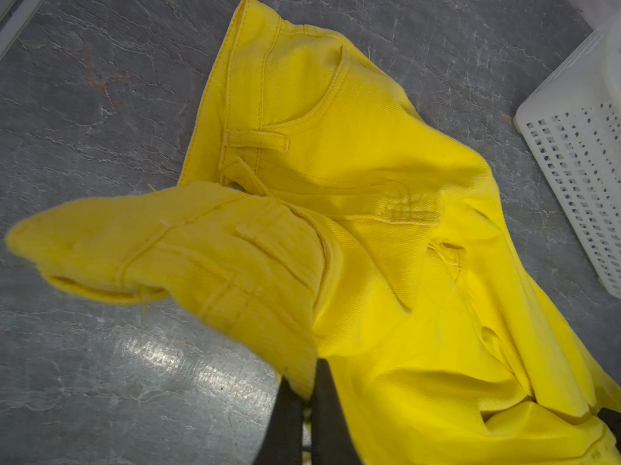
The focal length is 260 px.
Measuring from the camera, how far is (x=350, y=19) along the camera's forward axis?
25.9cm

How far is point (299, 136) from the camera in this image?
217 mm

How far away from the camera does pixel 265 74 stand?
0.702ft

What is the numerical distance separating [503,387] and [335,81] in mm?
323

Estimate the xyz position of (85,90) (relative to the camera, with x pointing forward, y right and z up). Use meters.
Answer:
(0.192, -0.173, 0.103)

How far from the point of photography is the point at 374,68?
25.7cm

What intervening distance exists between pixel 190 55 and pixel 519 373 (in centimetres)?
42.8

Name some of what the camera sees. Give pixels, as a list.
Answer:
- waistband (182, 254)

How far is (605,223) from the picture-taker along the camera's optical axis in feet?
0.992

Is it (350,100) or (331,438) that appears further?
(350,100)

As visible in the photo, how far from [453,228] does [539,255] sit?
171 mm

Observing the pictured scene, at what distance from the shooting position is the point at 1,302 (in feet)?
0.578

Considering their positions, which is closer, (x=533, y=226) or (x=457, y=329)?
(x=457, y=329)

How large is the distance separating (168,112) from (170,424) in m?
0.241

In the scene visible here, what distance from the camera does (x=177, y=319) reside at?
211 mm

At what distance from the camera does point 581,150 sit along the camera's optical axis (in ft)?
0.895

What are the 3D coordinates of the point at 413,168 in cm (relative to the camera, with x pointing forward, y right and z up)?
(21.6, 8.3, 4.9)

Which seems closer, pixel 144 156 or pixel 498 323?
pixel 144 156
